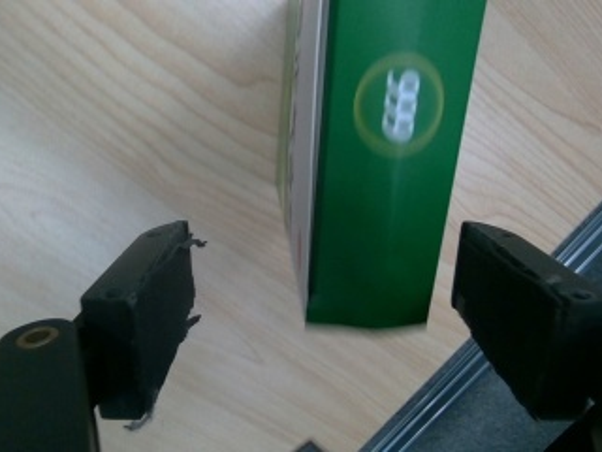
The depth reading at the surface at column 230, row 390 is 0.256 meters.
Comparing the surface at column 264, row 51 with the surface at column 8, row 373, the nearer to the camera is the surface at column 8, row 373.
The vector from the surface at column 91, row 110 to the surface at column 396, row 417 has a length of 0.270 meters.
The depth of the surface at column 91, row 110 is 0.196 meters.
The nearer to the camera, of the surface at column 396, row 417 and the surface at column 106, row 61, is the surface at column 106, row 61.
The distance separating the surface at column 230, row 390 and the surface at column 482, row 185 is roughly 0.197 meters.
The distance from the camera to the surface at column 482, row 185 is 0.239 meters.
